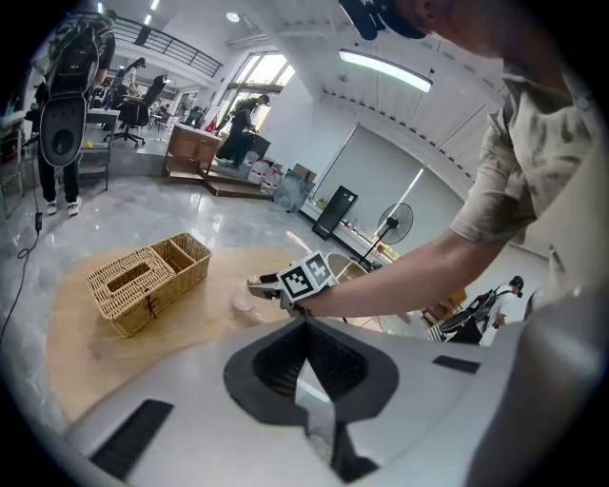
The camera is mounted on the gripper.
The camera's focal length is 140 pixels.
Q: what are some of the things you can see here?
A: wicker basket, round table, standing fan, office chair, people
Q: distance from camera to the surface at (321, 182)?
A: 3.27 m.
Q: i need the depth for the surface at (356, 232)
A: 3.21 m.
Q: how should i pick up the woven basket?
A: grip it gently by a side wall or rim and keep it level so the wicker doesn't bend or tip.
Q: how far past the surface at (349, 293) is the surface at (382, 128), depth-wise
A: 2.16 m.
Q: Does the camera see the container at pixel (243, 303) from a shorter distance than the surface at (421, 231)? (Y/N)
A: Y.
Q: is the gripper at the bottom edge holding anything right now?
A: no, it doesn't seem to be holding anything
